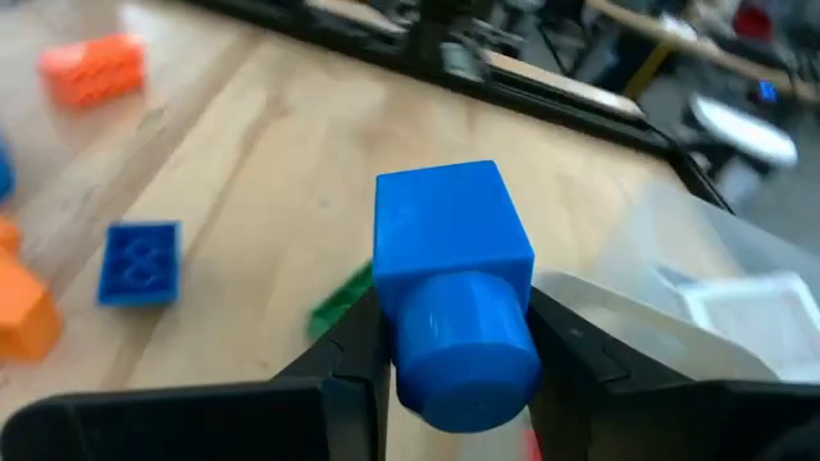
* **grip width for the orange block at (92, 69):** 4.0 cm.
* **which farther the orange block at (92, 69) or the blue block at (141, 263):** The orange block.
